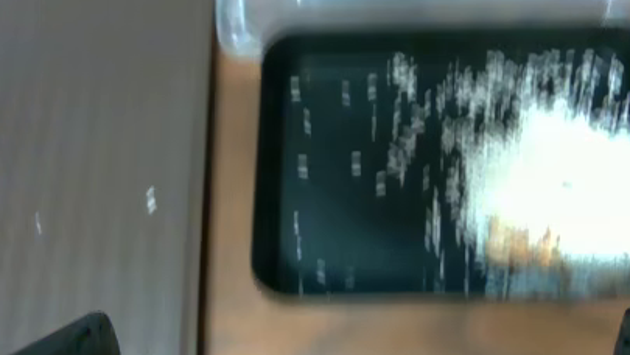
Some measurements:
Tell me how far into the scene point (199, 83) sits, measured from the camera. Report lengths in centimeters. 38.4 cm
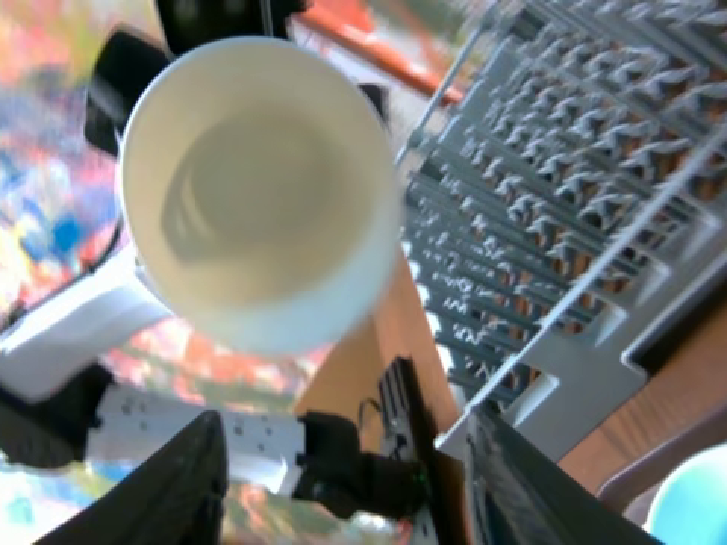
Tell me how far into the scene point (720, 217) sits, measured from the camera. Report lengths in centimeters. 31.0 cm
